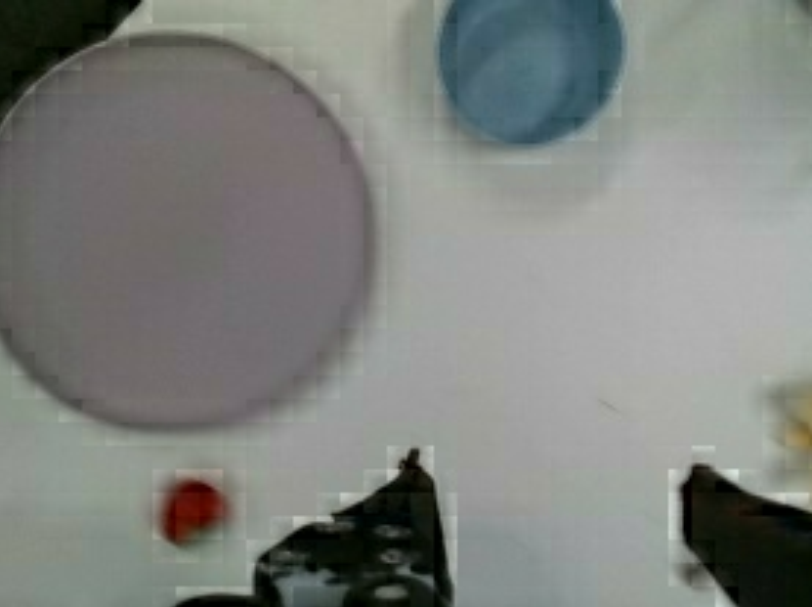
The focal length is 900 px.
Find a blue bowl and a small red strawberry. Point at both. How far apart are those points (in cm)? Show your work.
Blue bowl: at (532, 68), depth ≈ 53.7 cm
Small red strawberry: at (192, 511), depth ≈ 53.5 cm
Difference across the image ≈ 33.1 cm
Depth difference = 53.7 - 53.5 = 0.2 cm
Distance = √(difference across the image² + depth difference²) = √(33.1² + 0.2²) = 33.1 cm
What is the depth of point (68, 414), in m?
0.54
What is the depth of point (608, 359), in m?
0.54
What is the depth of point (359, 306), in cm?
53.8
